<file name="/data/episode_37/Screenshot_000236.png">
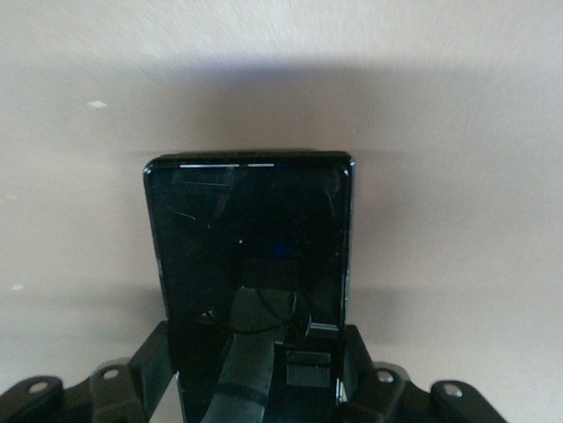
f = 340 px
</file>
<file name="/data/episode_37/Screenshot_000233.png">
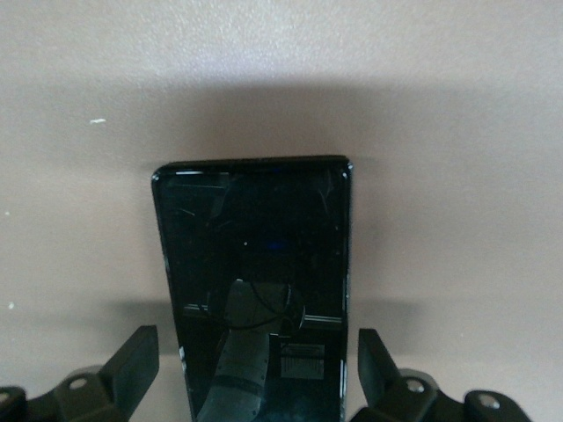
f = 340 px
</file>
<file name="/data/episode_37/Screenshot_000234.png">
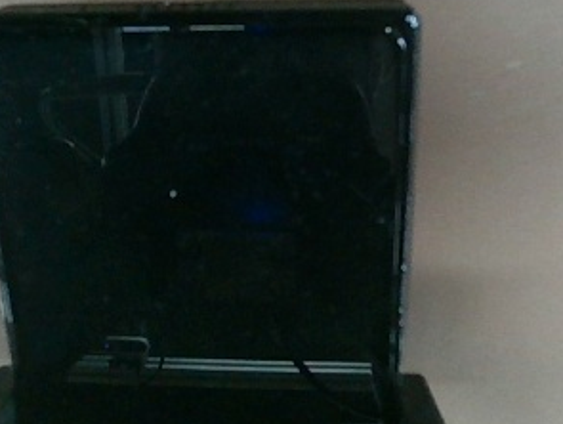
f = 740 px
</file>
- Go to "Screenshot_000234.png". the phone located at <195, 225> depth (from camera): 121 millimetres
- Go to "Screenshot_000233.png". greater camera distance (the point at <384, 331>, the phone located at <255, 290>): the point at <384, 331>
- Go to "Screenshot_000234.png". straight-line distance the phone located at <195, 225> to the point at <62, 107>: 28 millimetres
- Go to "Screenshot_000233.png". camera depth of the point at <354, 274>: 143 millimetres
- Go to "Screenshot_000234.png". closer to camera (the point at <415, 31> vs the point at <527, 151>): the point at <415, 31>
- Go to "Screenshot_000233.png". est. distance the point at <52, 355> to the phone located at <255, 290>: 107 millimetres
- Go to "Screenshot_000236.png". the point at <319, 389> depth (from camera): 142 millimetres
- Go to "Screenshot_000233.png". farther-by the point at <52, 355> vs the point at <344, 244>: 33 millimetres
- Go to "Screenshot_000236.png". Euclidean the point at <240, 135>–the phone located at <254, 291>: 58 millimetres
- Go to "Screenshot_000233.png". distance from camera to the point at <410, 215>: 134 millimetres
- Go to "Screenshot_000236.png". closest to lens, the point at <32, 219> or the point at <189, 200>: the point at <189, 200>
